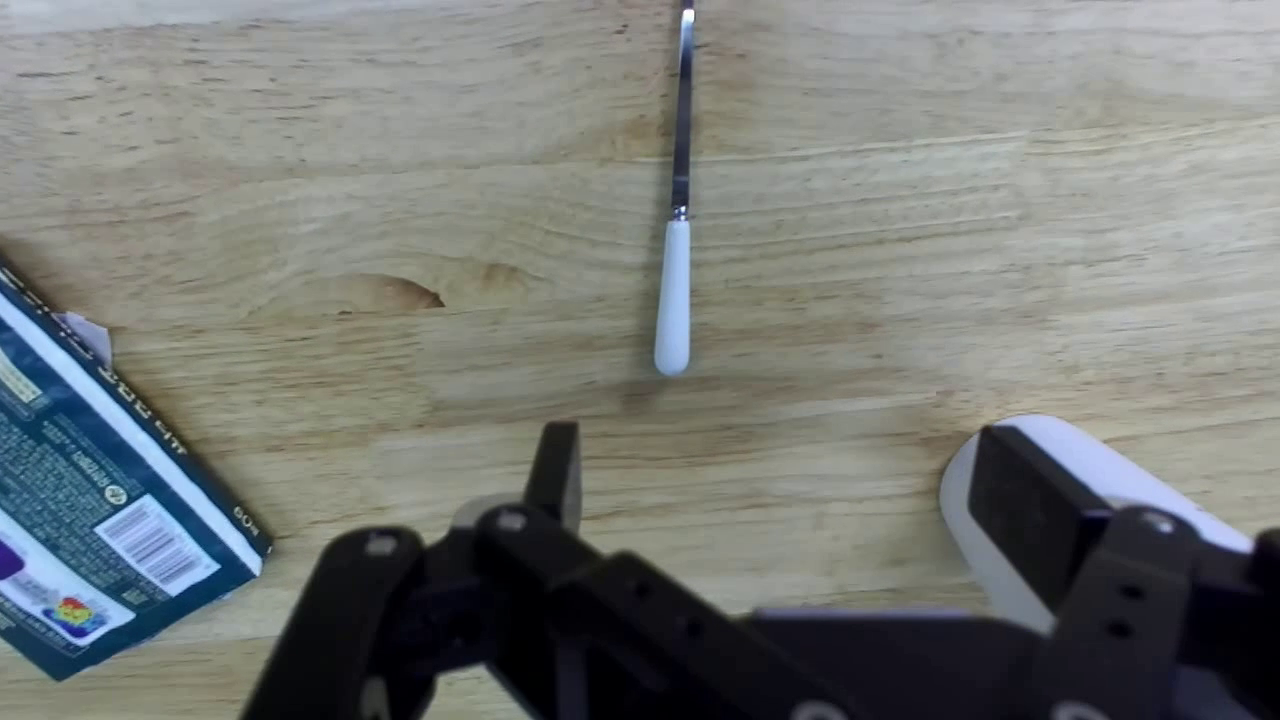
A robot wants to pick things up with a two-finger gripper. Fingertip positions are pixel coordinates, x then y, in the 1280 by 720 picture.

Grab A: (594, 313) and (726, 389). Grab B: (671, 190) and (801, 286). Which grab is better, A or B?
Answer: A

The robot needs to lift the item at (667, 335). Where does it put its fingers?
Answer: [[625, 314], [715, 305]]

